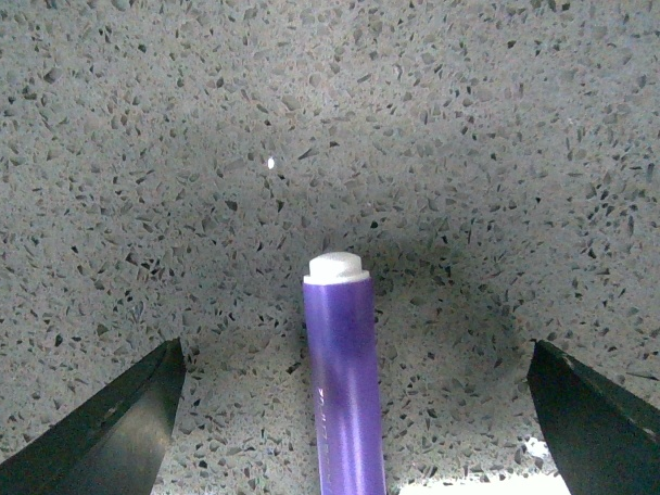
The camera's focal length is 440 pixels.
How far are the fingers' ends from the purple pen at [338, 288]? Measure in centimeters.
about 1.9 cm
